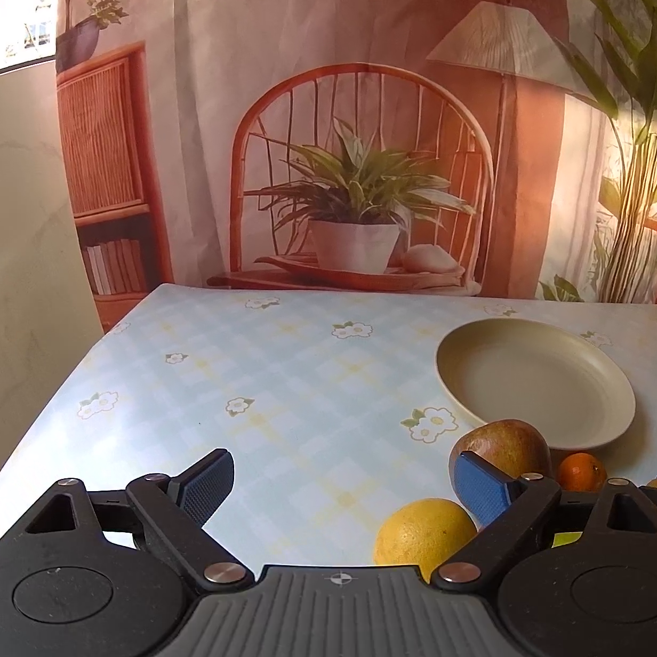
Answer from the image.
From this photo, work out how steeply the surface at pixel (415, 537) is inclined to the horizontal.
10°

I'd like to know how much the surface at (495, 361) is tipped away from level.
4°

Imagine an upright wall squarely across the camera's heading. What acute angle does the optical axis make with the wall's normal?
30°

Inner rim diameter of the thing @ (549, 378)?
18.2 cm

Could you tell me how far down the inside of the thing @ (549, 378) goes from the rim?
2.3 cm

